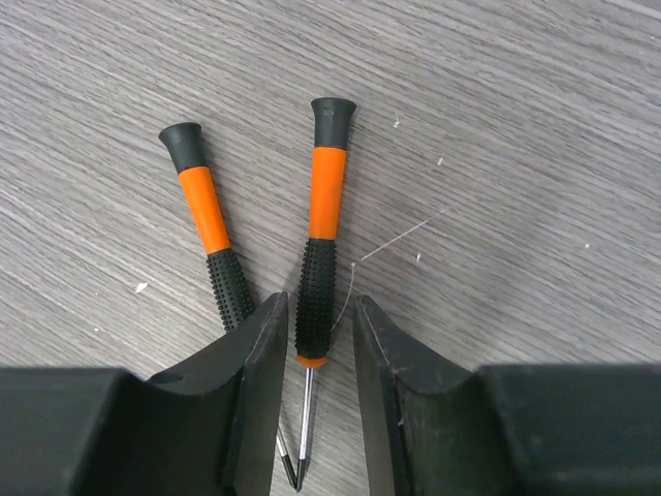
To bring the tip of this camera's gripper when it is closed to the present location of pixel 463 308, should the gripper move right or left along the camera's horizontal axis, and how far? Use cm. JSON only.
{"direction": "right", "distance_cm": 5.2}

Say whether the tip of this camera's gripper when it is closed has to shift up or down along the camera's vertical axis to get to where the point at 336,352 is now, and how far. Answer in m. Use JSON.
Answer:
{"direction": "down", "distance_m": 0.020}

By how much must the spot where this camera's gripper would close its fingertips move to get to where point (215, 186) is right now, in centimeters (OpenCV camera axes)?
(-4.0, -4.4, 0.8)

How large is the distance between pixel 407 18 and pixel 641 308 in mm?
129

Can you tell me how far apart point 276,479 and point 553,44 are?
18.9 centimetres

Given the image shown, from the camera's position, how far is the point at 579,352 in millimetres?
140

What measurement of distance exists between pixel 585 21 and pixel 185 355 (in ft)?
0.618

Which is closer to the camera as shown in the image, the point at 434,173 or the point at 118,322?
the point at 434,173

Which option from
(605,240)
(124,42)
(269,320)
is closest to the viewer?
(269,320)

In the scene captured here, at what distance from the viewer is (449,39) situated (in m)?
0.141

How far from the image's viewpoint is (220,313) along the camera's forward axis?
15.1 cm

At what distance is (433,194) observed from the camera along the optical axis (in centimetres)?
14.5

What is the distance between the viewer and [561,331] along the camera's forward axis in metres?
0.140

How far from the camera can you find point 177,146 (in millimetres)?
148

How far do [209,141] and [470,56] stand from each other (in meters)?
0.100

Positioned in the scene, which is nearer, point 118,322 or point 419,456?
point 419,456

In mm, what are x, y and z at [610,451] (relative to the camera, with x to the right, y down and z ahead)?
(21, 15, 30)

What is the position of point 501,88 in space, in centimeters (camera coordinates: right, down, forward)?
(6.1, -5.7, 13.9)

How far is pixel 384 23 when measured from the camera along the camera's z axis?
14.4 centimetres

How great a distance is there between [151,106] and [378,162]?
9.3 centimetres

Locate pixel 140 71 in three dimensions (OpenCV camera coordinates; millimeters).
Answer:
(-73, -72, 160)

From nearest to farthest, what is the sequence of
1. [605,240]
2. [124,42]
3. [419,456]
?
[419,456]
[605,240]
[124,42]

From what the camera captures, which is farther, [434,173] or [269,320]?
[434,173]

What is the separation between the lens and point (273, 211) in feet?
0.506

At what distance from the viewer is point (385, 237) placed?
14.8 centimetres

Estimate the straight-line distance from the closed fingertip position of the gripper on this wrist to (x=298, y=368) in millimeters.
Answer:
28

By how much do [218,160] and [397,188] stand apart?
0.227 feet
